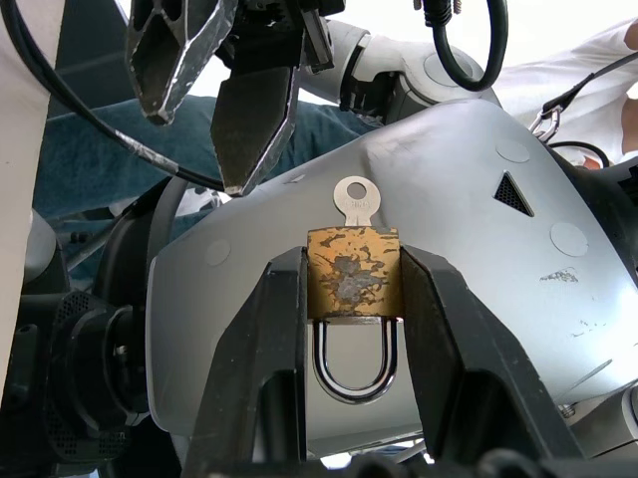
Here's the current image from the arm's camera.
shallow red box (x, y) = no shallow red box in this image
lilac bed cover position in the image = can't see any lilac bed cover
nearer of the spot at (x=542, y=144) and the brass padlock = the brass padlock
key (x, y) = (x=356, y=201)
